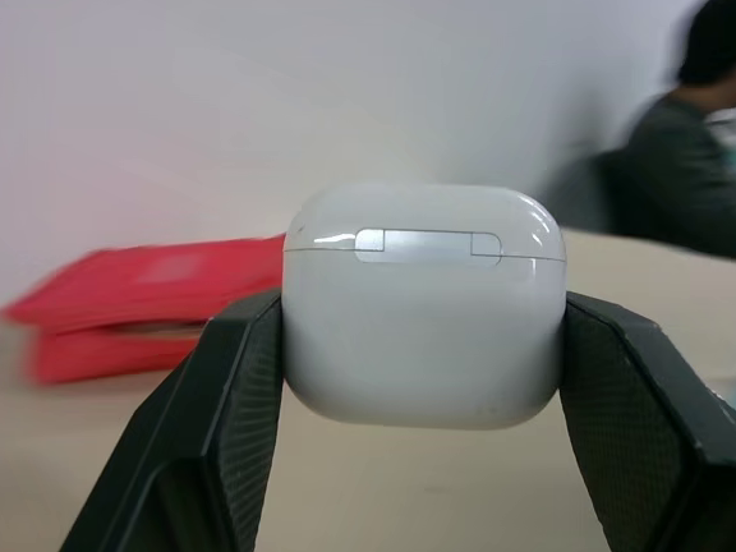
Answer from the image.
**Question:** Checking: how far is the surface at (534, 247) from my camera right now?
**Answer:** 88 millimetres

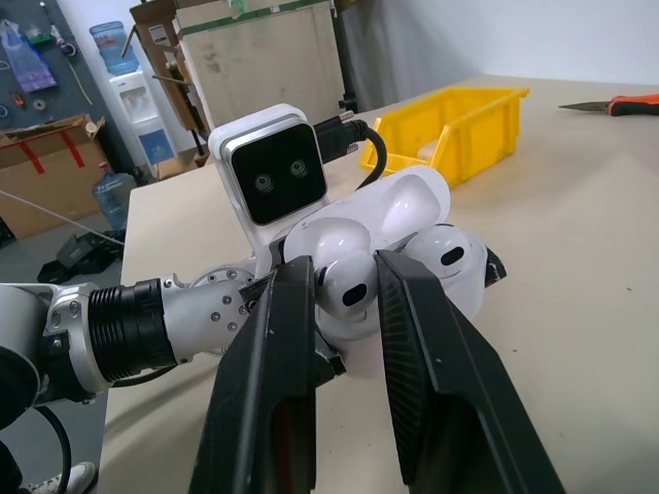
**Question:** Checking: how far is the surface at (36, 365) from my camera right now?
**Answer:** 223 millimetres

